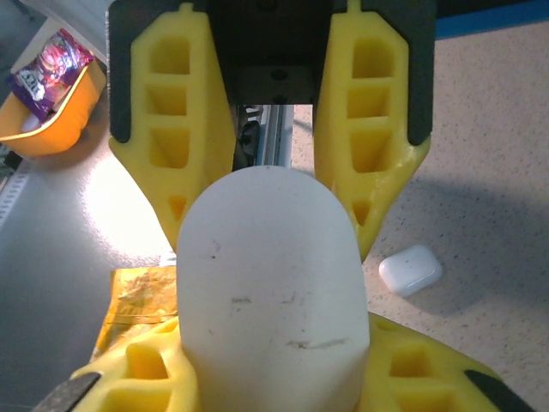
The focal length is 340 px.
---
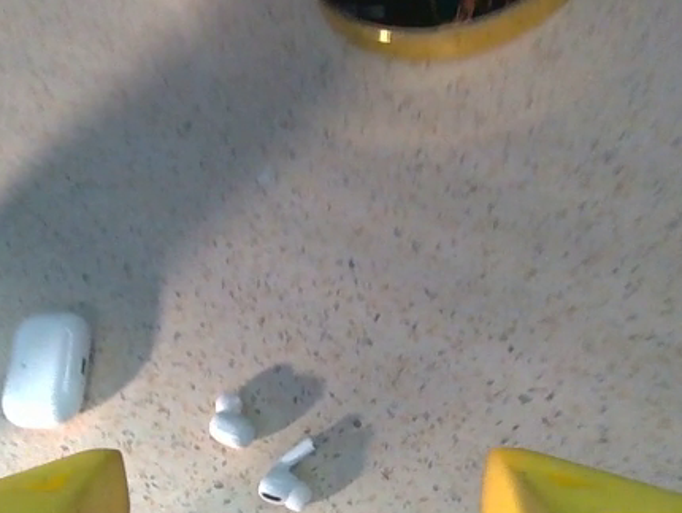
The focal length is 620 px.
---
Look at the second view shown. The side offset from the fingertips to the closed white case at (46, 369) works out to 12.8 centimeters left.
